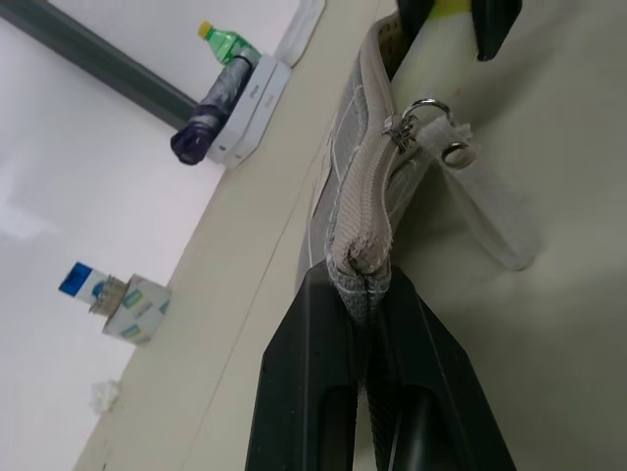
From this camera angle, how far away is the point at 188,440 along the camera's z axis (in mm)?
273

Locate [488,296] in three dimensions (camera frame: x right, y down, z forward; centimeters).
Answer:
(5.3, 1.8, 11.7)

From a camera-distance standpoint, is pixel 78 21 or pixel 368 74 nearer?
pixel 368 74

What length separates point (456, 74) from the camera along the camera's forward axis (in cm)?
12.9

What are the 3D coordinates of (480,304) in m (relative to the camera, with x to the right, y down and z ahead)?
(0.051, 0.021, 0.118)

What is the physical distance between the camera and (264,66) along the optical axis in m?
0.60

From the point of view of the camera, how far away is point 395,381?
0.06 meters

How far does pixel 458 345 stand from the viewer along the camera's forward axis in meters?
0.07

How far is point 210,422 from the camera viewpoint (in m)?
0.26

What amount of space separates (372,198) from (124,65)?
3.095ft

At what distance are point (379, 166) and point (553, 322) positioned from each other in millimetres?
62

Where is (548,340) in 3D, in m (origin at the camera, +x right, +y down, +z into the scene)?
(0.059, 0.026, 0.097)

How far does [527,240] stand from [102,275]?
20.97 inches

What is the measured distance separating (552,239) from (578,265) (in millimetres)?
11

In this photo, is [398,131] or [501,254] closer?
[398,131]

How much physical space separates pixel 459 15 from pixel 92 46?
89.8 centimetres

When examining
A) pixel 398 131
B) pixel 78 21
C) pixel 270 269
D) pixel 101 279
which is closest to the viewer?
pixel 398 131

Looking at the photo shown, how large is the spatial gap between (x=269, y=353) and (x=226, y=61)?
2.276 ft

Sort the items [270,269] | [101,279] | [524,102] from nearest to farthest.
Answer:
[524,102] → [270,269] → [101,279]

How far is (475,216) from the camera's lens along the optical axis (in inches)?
4.38

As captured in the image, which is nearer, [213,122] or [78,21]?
[213,122]

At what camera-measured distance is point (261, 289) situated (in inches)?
11.65

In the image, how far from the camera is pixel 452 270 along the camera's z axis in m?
0.13
